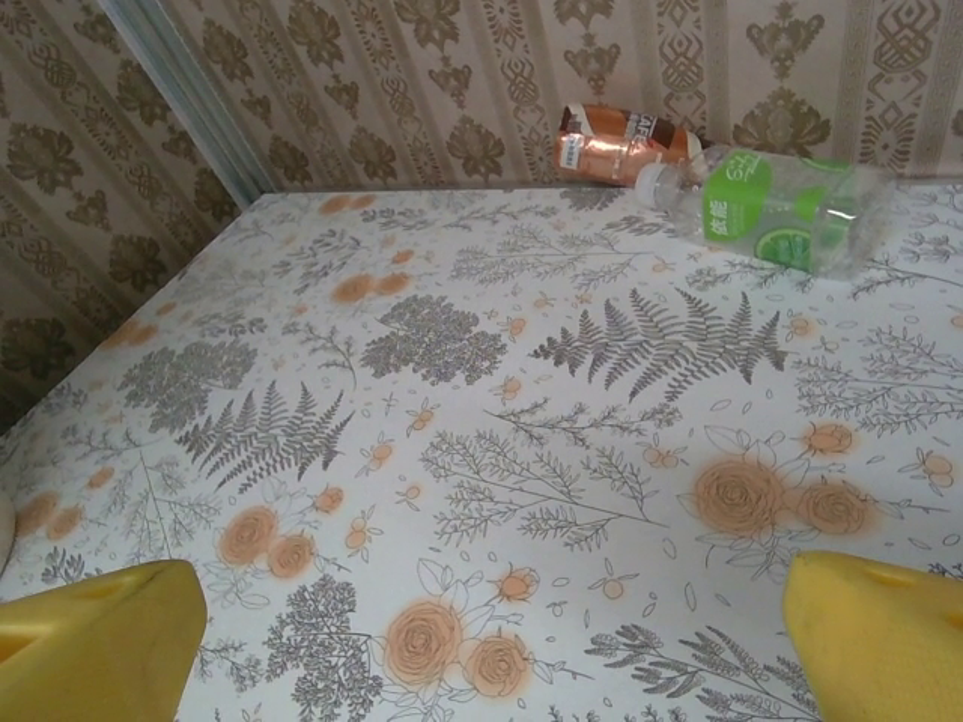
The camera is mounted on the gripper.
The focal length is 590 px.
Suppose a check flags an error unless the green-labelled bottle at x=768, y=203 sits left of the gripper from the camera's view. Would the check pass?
no
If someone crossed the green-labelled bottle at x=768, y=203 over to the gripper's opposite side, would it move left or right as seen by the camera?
left
